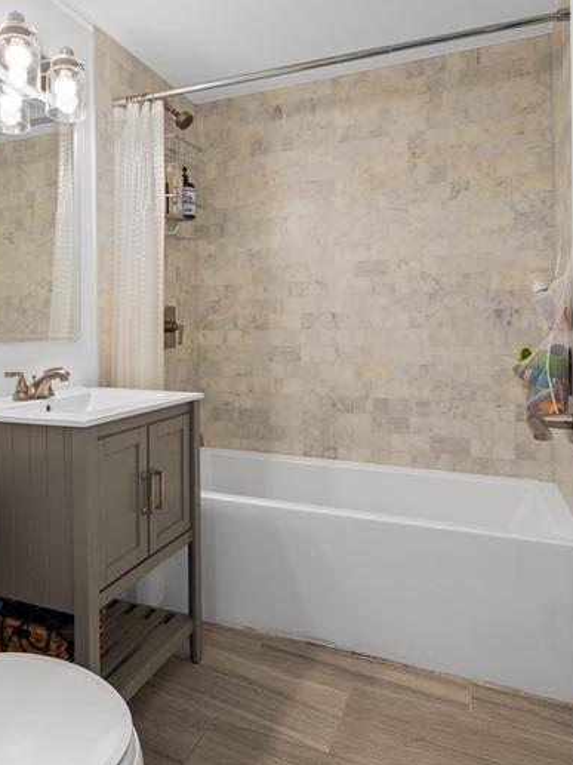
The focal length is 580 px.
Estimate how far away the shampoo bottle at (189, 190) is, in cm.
295.7
